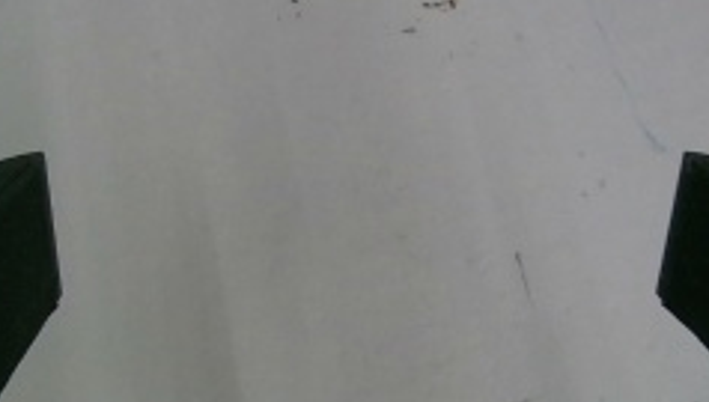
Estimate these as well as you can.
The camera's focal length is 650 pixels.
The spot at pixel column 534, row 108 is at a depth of 23 cm.
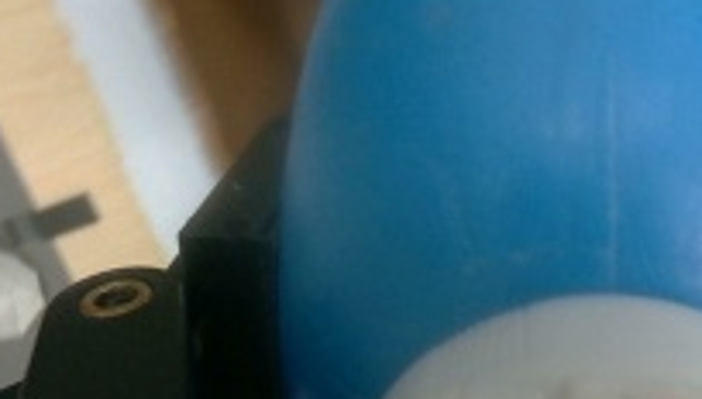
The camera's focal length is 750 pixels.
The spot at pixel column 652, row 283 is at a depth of 6 cm.
